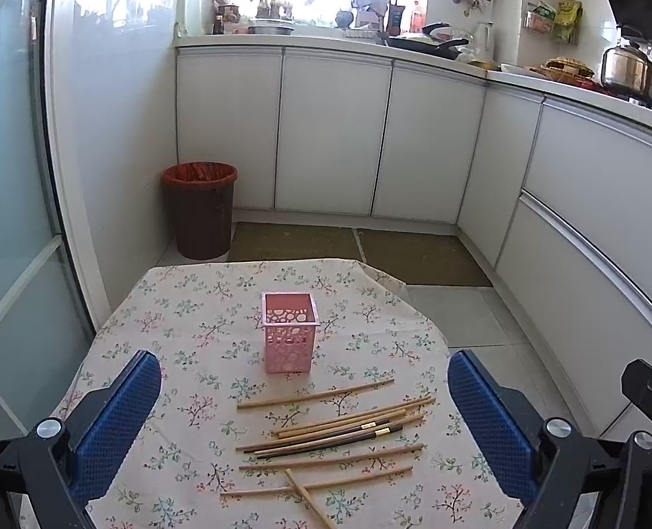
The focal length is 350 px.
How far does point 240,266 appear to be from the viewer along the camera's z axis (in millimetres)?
731

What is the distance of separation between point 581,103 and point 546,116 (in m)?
0.169

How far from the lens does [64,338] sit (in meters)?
0.454

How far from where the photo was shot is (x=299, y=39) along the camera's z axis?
41.95 inches

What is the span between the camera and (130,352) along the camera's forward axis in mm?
501

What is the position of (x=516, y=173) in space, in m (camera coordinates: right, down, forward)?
(0.651, -0.305, 1.053)

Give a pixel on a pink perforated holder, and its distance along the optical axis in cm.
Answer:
[287,339], 48.0 cm

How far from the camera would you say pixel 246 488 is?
35.1cm

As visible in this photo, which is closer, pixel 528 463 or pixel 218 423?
pixel 528 463

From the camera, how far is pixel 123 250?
0.885m

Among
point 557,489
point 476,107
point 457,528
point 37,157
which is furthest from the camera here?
point 476,107

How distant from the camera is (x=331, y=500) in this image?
13.86 inches

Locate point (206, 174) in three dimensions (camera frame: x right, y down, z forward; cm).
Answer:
(-45.0, -34.0, 125.4)

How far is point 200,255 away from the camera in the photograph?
4.020 ft

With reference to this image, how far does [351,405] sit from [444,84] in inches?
47.88

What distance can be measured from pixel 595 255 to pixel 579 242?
0.233ft

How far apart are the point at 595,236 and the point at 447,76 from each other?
2.719ft

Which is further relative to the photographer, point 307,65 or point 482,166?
point 482,166
